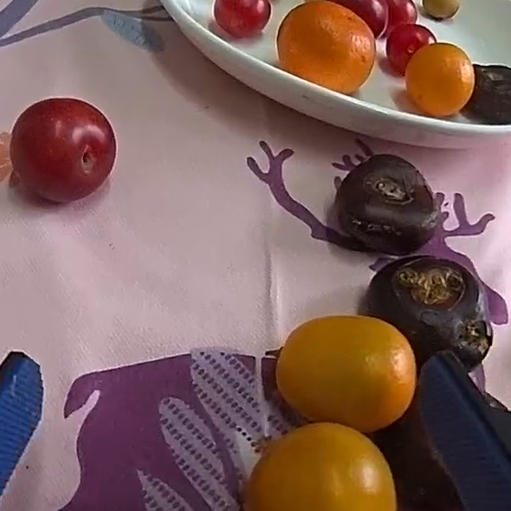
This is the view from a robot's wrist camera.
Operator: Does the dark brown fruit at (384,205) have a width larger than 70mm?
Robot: nope
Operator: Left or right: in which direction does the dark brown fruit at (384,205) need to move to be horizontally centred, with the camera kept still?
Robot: left
